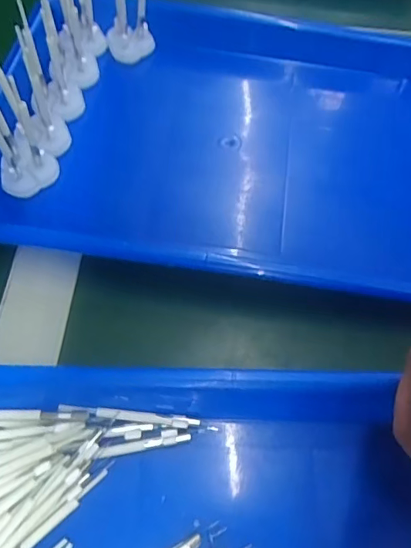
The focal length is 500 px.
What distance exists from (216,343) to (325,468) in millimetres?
91

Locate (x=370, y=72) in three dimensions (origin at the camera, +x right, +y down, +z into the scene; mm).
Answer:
(136, -165, 416)

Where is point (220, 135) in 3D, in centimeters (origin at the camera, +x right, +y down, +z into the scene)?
(1.1, -10.1, 37.1)

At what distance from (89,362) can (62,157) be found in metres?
0.146

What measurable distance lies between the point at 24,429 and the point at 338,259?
0.648ft

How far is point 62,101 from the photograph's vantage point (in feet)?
1.192

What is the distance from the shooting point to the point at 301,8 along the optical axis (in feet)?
1.592

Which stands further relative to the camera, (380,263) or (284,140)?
(284,140)

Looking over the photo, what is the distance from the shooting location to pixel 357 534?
0.242 m

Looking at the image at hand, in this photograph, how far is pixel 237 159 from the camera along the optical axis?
36.1 cm

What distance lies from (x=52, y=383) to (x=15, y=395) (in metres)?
0.019

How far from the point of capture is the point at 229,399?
0.834ft

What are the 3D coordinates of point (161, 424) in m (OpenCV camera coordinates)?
(-0.022, 0.077, 0.254)

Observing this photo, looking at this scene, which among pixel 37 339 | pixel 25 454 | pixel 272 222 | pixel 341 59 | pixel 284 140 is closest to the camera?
pixel 25 454

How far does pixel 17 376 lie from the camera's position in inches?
9.78

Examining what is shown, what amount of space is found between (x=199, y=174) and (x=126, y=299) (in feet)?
0.349

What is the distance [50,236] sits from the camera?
0.950 feet

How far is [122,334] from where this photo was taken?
29.6 centimetres

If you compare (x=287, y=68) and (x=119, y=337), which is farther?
(x=287, y=68)

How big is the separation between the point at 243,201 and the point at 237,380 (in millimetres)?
134

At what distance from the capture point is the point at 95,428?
0.249 m

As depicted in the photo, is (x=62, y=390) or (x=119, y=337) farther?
(x=119, y=337)

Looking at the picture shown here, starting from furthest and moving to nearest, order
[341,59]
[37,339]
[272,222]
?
[341,59], [272,222], [37,339]
